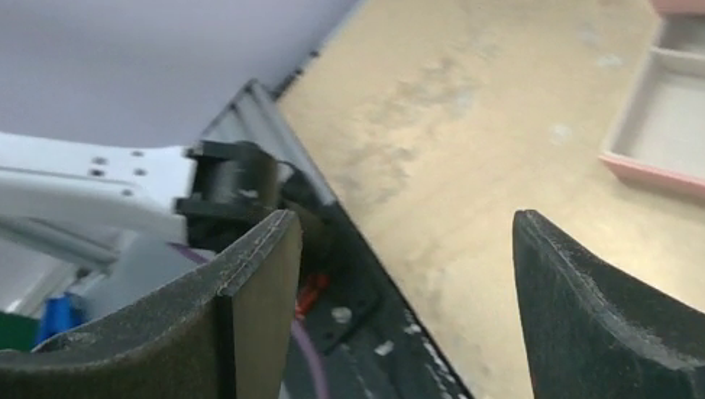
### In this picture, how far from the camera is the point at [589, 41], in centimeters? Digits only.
49.0

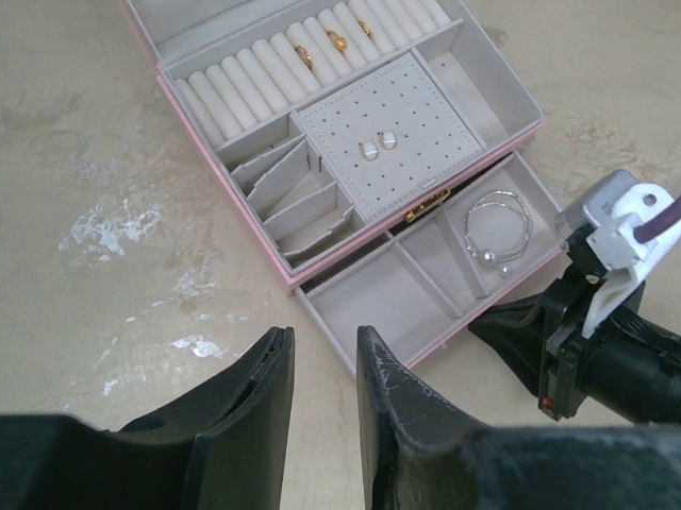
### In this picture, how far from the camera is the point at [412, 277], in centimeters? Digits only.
38.7

